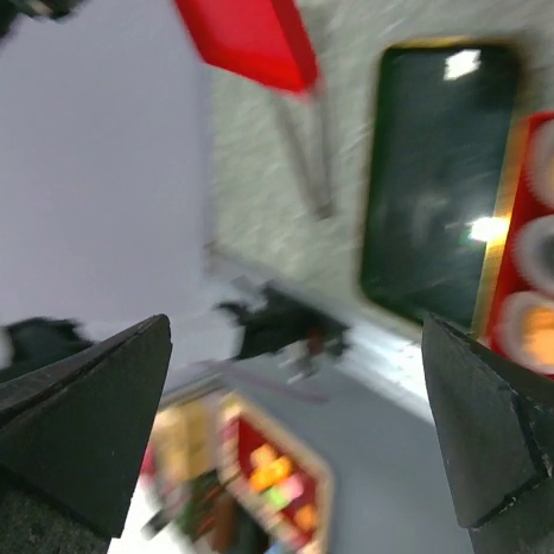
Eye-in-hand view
1. In a right-to-left scan of the image, is the red tray at pixel (527, 209) met after or before the midpoint?
(a) after (b) before
b
2. Suppose the red tray at pixel (527, 209) gets nudged to the left in the picture; would it end up more centred?
(a) yes (b) no
a
